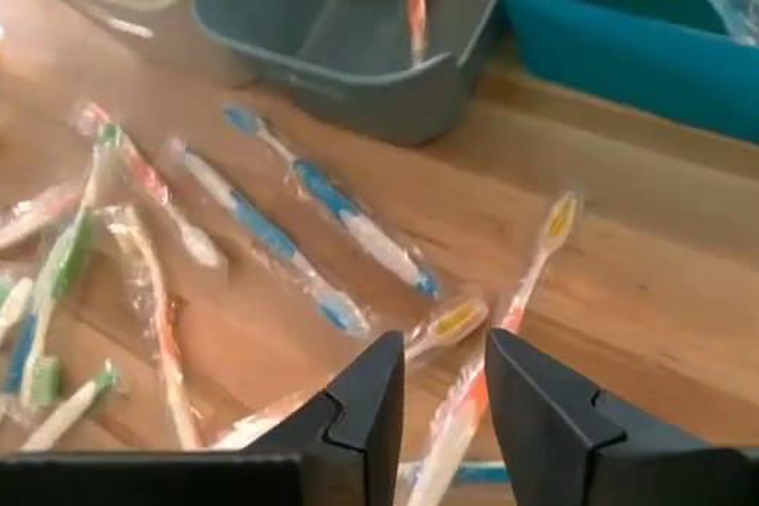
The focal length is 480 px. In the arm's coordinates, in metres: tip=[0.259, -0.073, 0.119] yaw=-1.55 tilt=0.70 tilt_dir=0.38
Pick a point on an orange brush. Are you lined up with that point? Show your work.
Orange brush: at (462, 417)
Spot straight below the gripper: (506, 376)
Offset right in the picture ≈ -0.019 m
Offset up in the picture ≈ -0.019 m
Picture right, in the arm's axes = (cos(yaw), sin(yaw)) = (cos(-1.55), sin(-1.55)) = (0.021, -1.000)
Picture up, in the arm's axes = (-sin(yaw), cos(yaw)) = (1.000, 0.021)
Move = offset right × picture right + offset up × picture up = -0.019 × (0.021, -1.000) + (-0.019) × (1.000, 0.021) = (-0.019, 0.019) m
New position = tip + move = (0.259, -0.073) + (-0.019, 0.019) = (0.240, -0.054) m
Length of the move = √((-0.019)² + 0.019²) = 0.027 m
Lined up (within 0.02 m)? 0.027 ≥ 0.02, so no
